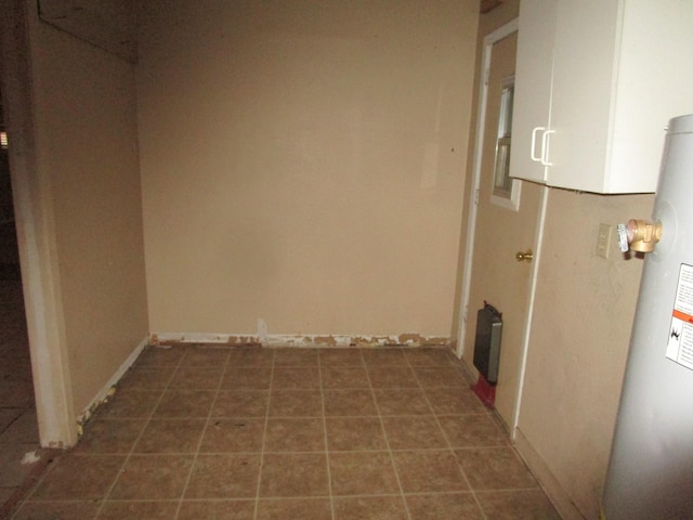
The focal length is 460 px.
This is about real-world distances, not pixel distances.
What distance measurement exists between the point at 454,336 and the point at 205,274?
6.09 feet

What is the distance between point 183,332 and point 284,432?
4.45 feet

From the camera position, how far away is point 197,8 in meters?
2.90

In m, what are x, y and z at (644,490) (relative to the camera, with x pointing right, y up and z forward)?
(0.69, -0.53, 1.06)

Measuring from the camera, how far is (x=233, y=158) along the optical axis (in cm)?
310

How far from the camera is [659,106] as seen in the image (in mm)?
1284

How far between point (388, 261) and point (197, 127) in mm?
1581

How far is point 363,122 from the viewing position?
3113 millimetres

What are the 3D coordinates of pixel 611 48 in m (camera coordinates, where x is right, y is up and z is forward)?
(0.74, 0.59, 1.29)

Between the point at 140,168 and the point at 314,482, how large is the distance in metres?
2.27

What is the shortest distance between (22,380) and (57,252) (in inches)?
49.6

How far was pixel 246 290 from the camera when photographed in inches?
130

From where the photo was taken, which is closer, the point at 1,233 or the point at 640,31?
the point at 640,31

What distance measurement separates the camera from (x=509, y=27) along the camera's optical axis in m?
2.52

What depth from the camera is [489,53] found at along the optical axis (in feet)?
9.21

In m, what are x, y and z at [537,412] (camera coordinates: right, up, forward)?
(0.87, -0.69, 2.10)

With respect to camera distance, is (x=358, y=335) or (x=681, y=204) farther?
(x=358, y=335)

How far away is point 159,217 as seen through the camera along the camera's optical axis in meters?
3.15

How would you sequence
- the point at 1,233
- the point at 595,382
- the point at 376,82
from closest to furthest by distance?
1. the point at 595,382
2. the point at 376,82
3. the point at 1,233

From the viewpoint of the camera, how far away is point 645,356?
1068 mm

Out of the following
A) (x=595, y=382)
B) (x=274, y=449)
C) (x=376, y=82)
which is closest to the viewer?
(x=595, y=382)

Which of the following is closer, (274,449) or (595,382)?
(595,382)

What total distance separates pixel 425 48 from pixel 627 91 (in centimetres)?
201
